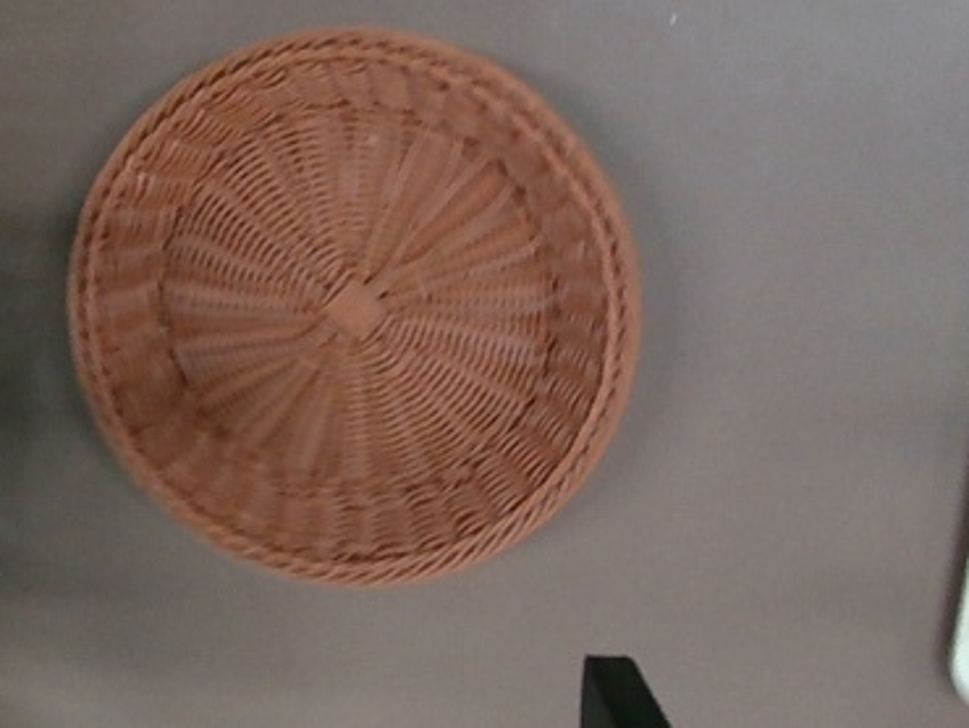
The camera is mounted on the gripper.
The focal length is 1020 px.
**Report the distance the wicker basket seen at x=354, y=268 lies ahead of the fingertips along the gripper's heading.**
About 15.7 in.

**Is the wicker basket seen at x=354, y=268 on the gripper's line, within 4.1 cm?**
Yep

